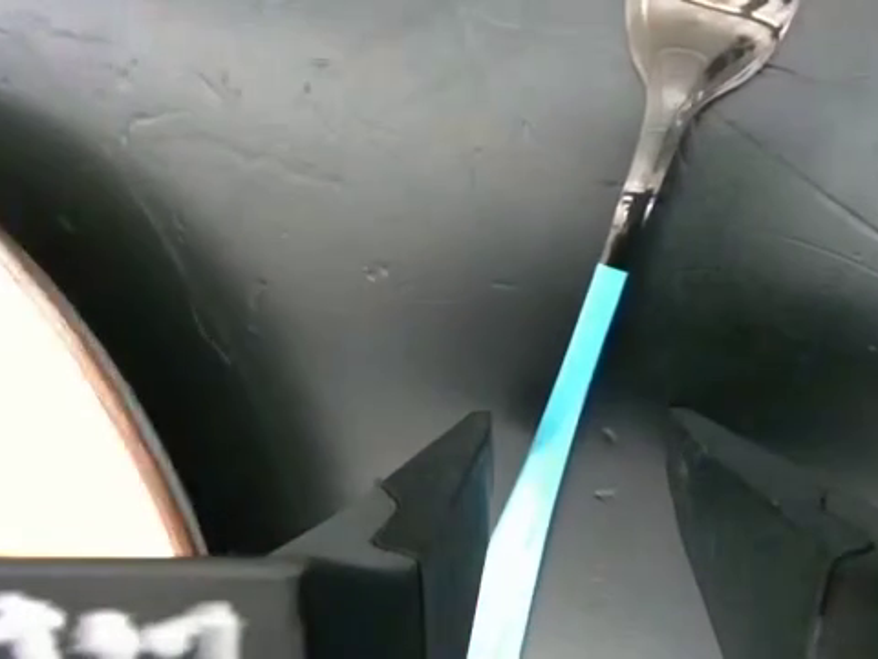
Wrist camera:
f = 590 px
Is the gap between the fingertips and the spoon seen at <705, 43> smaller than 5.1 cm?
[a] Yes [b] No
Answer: [b] No
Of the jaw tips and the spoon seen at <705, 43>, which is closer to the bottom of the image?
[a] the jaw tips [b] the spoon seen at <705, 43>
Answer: [a] the jaw tips
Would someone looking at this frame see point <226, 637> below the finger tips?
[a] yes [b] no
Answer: [a] yes
